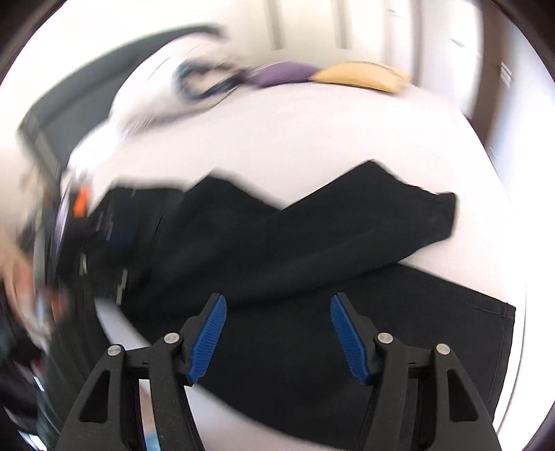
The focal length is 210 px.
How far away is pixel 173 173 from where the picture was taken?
0.504 metres

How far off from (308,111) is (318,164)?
0.336 meters

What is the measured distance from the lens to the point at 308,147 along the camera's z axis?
46.8cm

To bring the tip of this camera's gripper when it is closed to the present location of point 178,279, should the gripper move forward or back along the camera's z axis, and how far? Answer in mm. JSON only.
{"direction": "forward", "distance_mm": 139}

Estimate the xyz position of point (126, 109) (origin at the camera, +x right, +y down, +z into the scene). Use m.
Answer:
(-0.777, -0.659, 0.719)

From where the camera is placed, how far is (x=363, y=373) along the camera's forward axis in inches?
2.51

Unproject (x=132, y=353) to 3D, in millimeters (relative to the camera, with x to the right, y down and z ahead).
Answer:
(-66, 52, 69)

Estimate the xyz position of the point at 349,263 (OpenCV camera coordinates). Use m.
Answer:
(0.088, 0.031, 0.253)

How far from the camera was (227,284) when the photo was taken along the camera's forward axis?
0.261m

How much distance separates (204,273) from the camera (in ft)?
0.893

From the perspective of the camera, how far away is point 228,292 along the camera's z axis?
254 millimetres

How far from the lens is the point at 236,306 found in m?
0.247

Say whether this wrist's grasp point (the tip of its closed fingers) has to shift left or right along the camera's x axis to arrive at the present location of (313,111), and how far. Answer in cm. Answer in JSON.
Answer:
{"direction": "right", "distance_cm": 11.4}

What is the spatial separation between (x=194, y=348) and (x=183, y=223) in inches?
11.61

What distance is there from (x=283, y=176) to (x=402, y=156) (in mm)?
294

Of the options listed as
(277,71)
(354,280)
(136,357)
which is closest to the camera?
(136,357)

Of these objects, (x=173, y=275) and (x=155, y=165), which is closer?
(x=173, y=275)

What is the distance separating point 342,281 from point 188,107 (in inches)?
37.07

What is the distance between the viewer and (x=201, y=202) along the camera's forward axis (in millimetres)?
353

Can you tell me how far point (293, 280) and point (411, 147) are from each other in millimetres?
483

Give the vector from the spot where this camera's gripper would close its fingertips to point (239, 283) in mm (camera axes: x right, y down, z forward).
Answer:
(-51, 19, 132)

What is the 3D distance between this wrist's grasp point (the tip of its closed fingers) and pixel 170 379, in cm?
8.4

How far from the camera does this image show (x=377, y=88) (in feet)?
2.479

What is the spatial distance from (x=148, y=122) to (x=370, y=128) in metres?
1.025

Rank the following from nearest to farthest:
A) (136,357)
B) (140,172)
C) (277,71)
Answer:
(136,357) < (140,172) < (277,71)

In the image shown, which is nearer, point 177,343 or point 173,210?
point 177,343

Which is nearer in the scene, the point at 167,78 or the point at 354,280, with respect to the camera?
the point at 354,280
